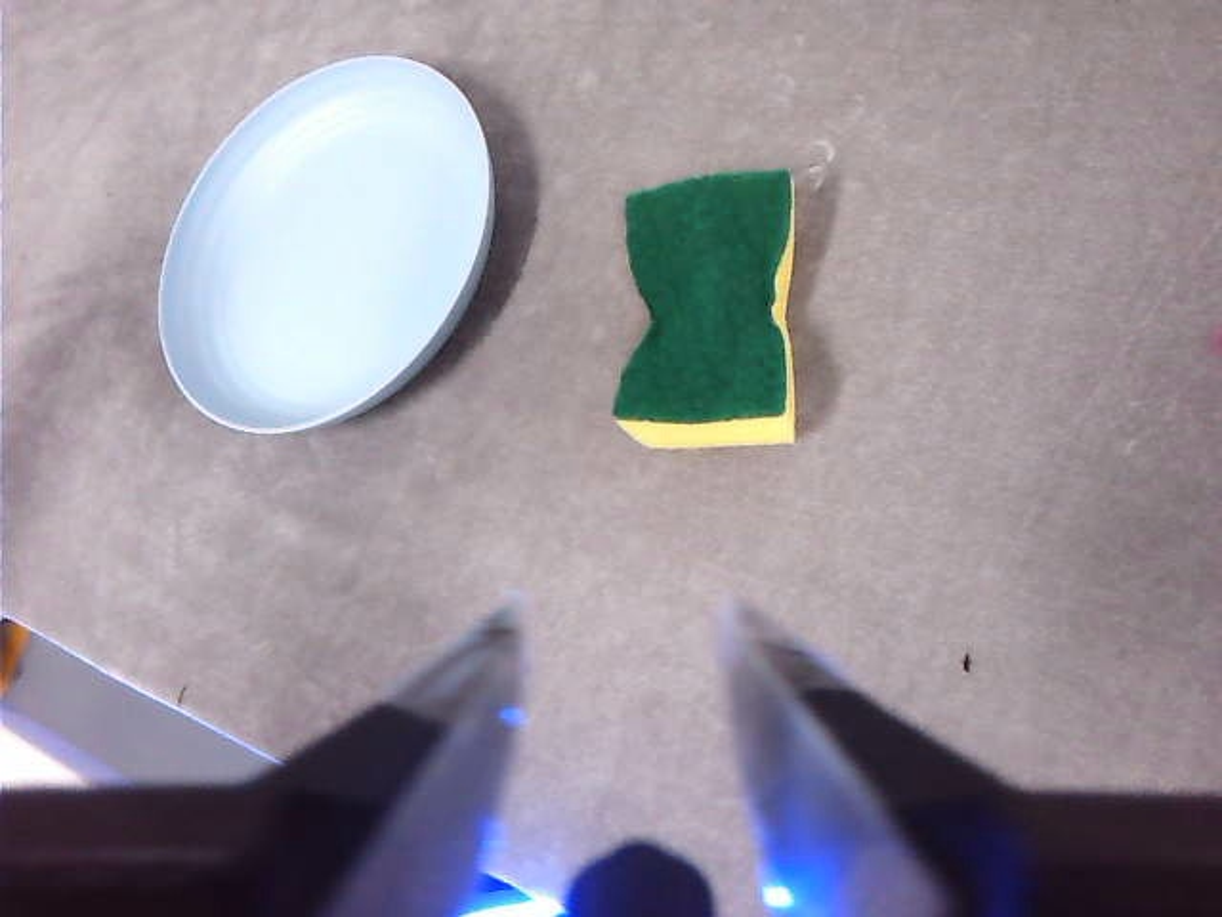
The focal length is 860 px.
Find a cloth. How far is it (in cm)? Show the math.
Position in the image: (711, 308)
Endpoints: (703, 177), (705, 446)
Apparent size = √((705 − 703)² + (446 − 177)²) = 269 px
Real size ≈ 10.4 cm
Distance = focal length × real size ÷ apparent size = 860 × 10.4 ÷ 269 = 33.2 cm
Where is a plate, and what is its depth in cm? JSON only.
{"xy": [329, 237], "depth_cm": 44.3}
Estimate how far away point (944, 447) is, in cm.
30.8
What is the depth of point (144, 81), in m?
0.560
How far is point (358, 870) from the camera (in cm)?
7.0
